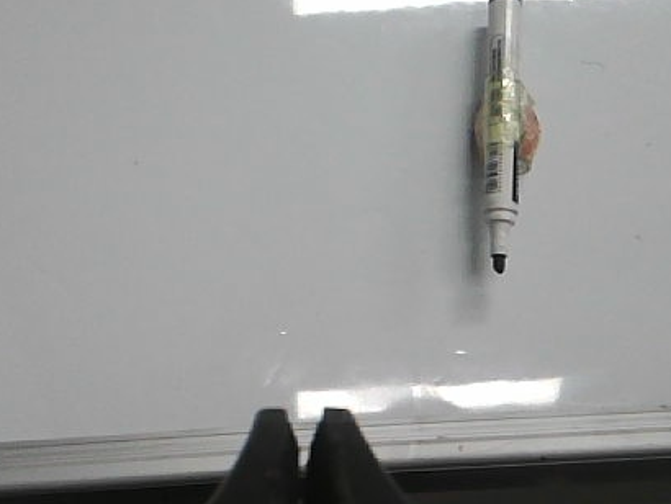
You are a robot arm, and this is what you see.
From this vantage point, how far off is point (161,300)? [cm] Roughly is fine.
34 cm
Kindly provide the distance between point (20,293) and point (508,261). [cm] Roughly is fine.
21 cm
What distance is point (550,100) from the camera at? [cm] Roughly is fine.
38 cm
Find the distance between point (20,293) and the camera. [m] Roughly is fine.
0.33 m
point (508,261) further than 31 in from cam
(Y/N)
N
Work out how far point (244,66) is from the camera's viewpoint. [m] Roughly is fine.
0.37 m
